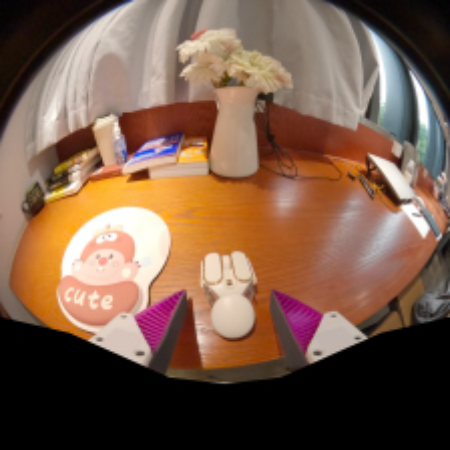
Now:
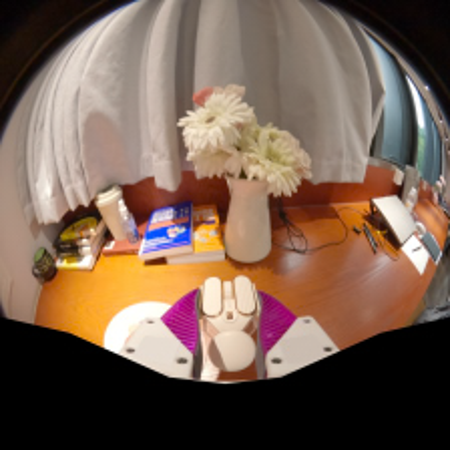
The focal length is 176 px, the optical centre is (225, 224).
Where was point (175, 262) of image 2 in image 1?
[158, 175]
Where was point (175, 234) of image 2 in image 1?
[162, 150]
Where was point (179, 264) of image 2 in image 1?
[162, 178]
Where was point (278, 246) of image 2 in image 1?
[266, 169]
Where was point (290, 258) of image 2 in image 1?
[278, 180]
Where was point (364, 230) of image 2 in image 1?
[360, 179]
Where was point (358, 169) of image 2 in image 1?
[350, 116]
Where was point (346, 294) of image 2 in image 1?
[342, 221]
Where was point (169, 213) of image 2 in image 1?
[160, 140]
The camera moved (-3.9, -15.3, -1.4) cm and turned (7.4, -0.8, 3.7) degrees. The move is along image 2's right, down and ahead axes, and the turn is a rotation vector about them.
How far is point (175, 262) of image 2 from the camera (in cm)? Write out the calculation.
Match in image 1: (158, 175)
Lens distortion: too large to triangulate
Depth by eye ≈ 43.0 cm
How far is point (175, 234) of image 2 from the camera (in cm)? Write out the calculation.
Match in image 1: (162, 150)
Lens distortion: too large to triangulate
Depth by eye ≈ 44.3 cm
